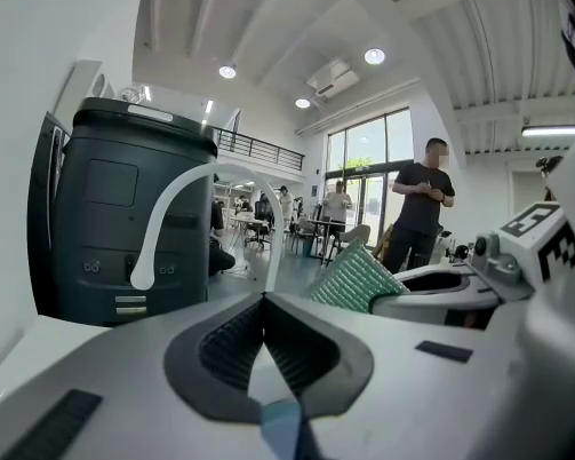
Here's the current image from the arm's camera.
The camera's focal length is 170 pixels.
Q1. How far is the dark bin at (125, 217) located from the scrubber at (354, 278)?
1. 1.71 metres 2. 0.98 metres 3. 0.56 metres 4. 2.99 metres
A1. 3

Q2. Tell me how much more distant point (223, 187) is than the dark bin at (125, 217).
1. 2.57 metres 2. 0.54 metres 3. 1.18 metres 4. 5.62 metres
A2. 4

Q3. Along the viewing direction, how far away is point (247, 282)?
1. 3.49 metres 2. 6.23 metres 3. 1.95 metres 4. 1.09 metres
A3. 3

Q4. Which one is closer up, point (376, 72) or the scrubber at (354, 278)?
1. point (376, 72) 2. the scrubber at (354, 278)
A4. 2

Q5. Does the camera see point (255, 89) from a shorter distance than point (209, 54)?
1. No 2. Yes
A5. 1

Q6. What's the distance between point (376, 72) and point (223, 187)?
1. 6.37 metres 2. 10.44 metres
A6. 1

Q7. Estimate how far from the lens point (279, 68) is.
1. 4.01 metres 2. 2.31 metres
A7. 1

Q8. Camera-to-point (244, 84) range?
1. 4.51 metres 2. 2.21 metres 3. 9.22 metres
A8. 1

